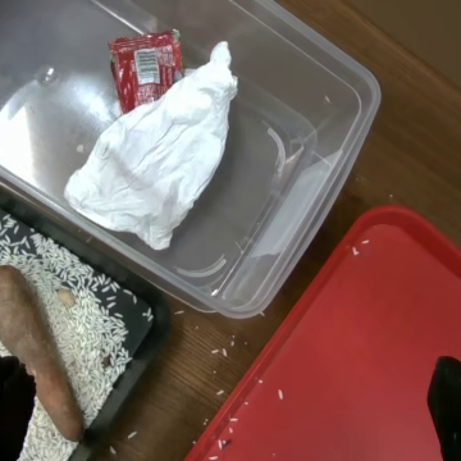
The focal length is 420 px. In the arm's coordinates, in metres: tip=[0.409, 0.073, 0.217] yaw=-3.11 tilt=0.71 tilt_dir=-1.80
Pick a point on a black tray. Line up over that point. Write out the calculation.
Black tray: pixel (141, 336)
Where the gripper would land: (164, 342)
Gap right in the image ~ -0.017 m
Gap up in the image ~ 0.005 m
Image right, in the arm's axes = (cos(yaw), sin(yaw)) = (cos(-3.11), sin(-3.11)) = (-1.000, -0.032)
Image up, in the arm's axes = (-sin(yaw), cos(yaw)) = (0.032, -1.000)
Move = gap right * image right + gap up * image up = -0.017 * (-1.000, -0.032) + 0.005 * (0.032, -1.000) = (0.017, -0.004) m
New position = tip + move = (0.409, 0.073) + (0.017, -0.004) = (0.426, 0.069) m
Distance to move = sqrt(0.017**2 + (-0.004)**2) = 0.017 m
Lined up before the move (within 0.02 m)? 0.017 < 0.02, so yes
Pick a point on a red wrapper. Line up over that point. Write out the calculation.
Red wrapper: pixel (145, 71)
Where the gripper would land: (164, 342)
Gap right in the image ~ -0.025 m
Gap up in the image ~ 0.201 m
Image right, in the arm's axes = (cos(yaw), sin(yaw)) = (cos(-3.11), sin(-3.11)) = (-1.000, -0.032)
Image up, in the arm's axes = (-sin(yaw), cos(yaw)) = (0.032, -1.000)
Move = gap right * image right + gap up * image up = -0.025 * (-1.000, -0.032) + 0.201 * (0.032, -1.000) = (0.031, -0.200) m
New position = tip + move = (0.409, 0.073) + (0.031, -0.200) = (0.440, -0.127) m
Distance to move = sqrt(0.031**2 + (-0.200)**2) = 0.202 m
Lined up before the move (within 0.02 m)? 0.202 >= 0.02, so no
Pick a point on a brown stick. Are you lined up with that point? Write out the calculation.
Brown stick: pixel (26, 339)
Where the gripper would land: (164, 342)
Gap right in the image ~ -0.089 m
Gap up in the image ~ 0.002 m
Image right, in the arm's axes = (cos(yaw), sin(yaw)) = (cos(-3.11), sin(-3.11)) = (-1.000, -0.032)
Image up, in the arm's axes = (-sin(yaw), cos(yaw)) = (0.032, -1.000)
Move = gap right * image right + gap up * image up = -0.089 * (-1.000, -0.032) + 0.002 * (0.032, -1.000) = (0.089, 0.001) m
New position = tip + move = (0.409, 0.073) + (0.089, 0.001) = (0.498, 0.074) m
Distance to move = sqrt(0.089**2 + 0.001**2) = 0.089 m
Lined up (within 0.02 m)? 0.089 >= 0.02, so no
